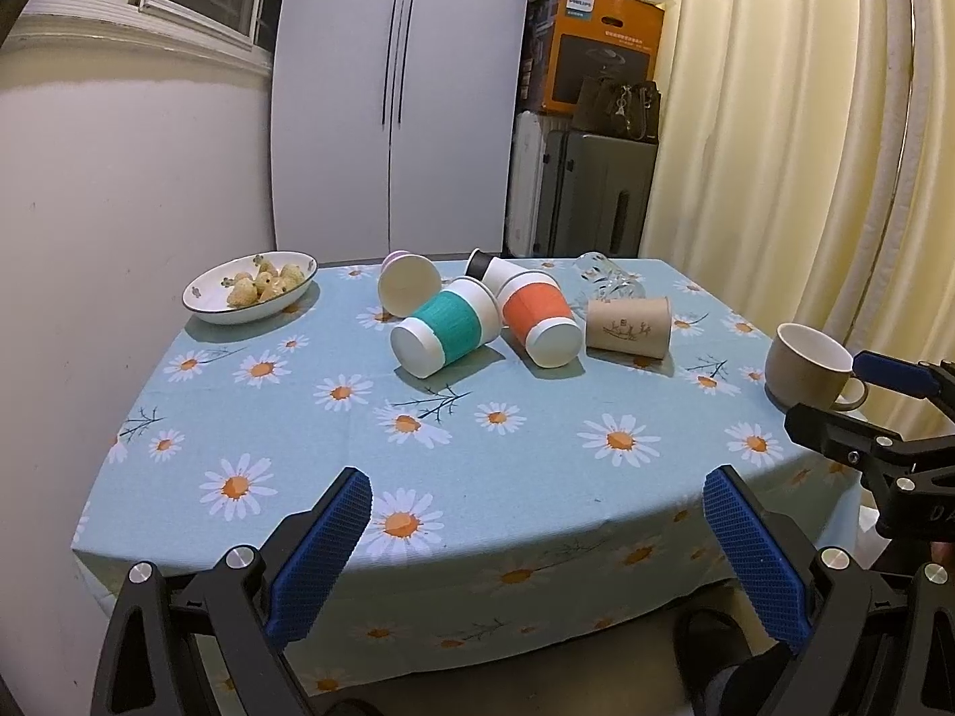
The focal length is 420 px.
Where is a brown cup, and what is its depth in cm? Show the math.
Position in the image: (637, 326)
Endpoints: (628, 298), (628, 352)
Size in pixels = 352 − 298 = 54 px
Physical size ≈ 5.7 cm
Depth = focal length × physical size / size in pixels = 420 × 5.7 / 54 = 44.3 cm
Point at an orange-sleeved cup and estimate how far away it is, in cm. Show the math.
Position in the image: (532, 305)
Endpoints: (516, 275), (564, 364)
Size in pixels = √((564 − 516)² + (364 − 275)²) = 101 px
Physical size ≈ 10.7 cm
Depth = focal length × physical size / size in pixels = 420 × 10.7 / 101 = 44.5 cm
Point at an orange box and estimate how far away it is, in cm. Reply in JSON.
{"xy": [581, 31], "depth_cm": 114.1}
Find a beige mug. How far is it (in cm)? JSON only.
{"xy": [809, 369], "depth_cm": 34.9}
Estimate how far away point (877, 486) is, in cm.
10.2
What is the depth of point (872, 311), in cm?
73.6
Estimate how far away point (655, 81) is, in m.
1.271
